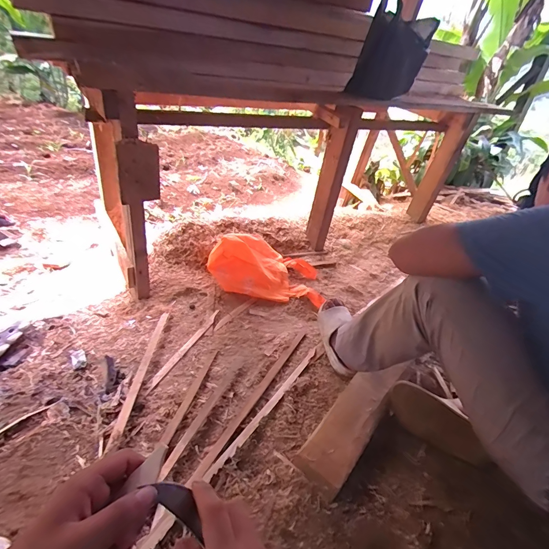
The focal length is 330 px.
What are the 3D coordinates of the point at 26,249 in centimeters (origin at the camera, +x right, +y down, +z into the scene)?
(-167.8, -16.9, 226.7)

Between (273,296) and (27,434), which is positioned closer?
(27,434)

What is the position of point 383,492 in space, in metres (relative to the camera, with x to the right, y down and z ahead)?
(0.264, 0.529, 0.811)

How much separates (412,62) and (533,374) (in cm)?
115.1

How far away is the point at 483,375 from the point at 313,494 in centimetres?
46.7

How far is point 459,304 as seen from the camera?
65.8cm

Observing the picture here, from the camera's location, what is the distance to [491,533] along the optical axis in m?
0.758

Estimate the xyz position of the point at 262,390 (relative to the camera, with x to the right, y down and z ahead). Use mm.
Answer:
(-37, 349, 1002)

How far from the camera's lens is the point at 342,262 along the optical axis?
1.702m

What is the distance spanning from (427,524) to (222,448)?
1.638 feet

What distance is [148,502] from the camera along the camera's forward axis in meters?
0.270

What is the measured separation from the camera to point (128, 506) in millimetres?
261

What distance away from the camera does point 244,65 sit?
155.4 cm

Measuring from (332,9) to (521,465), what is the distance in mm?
1785

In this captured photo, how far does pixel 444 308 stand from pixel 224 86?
4.280ft

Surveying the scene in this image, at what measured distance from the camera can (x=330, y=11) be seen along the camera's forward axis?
4.935ft

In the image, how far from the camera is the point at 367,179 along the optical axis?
8.243 ft

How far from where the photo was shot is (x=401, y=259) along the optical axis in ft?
2.288

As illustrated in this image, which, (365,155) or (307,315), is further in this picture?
(365,155)

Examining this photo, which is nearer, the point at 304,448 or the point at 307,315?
the point at 304,448

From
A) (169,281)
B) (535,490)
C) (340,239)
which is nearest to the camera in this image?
(535,490)

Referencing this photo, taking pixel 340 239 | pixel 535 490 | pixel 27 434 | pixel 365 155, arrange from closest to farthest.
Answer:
pixel 535 490 < pixel 27 434 < pixel 340 239 < pixel 365 155

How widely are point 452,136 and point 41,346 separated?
79.83 inches
